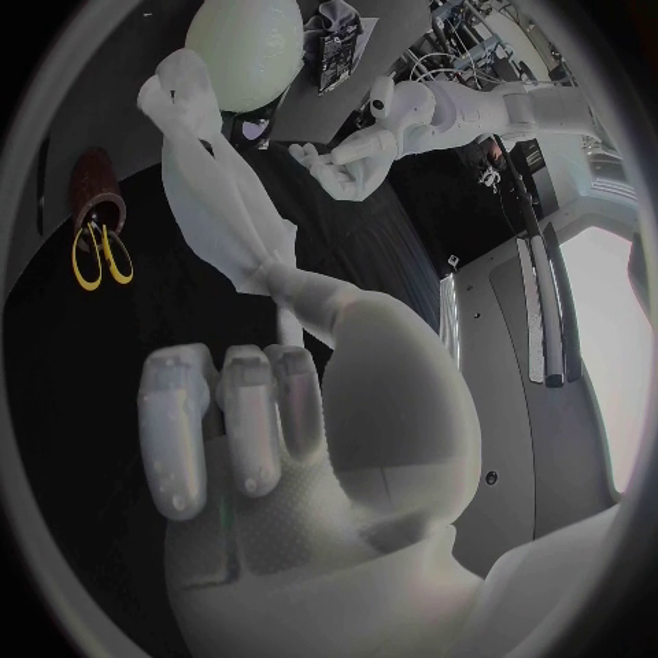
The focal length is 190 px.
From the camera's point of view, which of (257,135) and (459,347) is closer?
(257,135)

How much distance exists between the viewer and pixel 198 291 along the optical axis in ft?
1.553

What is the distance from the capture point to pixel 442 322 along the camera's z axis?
2072 millimetres

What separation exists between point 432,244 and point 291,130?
2666mm

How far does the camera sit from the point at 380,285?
1259 millimetres

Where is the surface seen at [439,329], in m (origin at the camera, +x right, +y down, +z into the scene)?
(1.415, 0.011, 2.001)

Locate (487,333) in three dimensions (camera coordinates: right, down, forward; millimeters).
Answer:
(1626, 42, 1409)

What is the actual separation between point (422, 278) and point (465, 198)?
1180 millimetres

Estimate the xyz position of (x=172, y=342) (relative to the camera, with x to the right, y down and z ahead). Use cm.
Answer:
(-40.8, 2.9, 40.0)

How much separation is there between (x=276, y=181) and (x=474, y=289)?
2445 millimetres

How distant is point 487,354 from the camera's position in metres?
1.294

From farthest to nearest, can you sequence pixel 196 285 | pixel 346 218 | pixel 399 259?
pixel 399 259
pixel 346 218
pixel 196 285

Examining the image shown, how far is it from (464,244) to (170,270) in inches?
124.99

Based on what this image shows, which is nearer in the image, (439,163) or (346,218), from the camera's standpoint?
(346,218)

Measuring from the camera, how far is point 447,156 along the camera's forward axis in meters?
1.617

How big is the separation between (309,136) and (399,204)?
6.932 ft

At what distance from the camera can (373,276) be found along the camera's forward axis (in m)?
1.220

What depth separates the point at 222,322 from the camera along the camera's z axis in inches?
20.10

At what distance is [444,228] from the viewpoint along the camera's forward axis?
7.165 feet

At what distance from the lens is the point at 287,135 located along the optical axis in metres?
0.450

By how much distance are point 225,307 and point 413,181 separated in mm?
2654

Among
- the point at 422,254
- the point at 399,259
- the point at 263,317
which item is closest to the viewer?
the point at 263,317
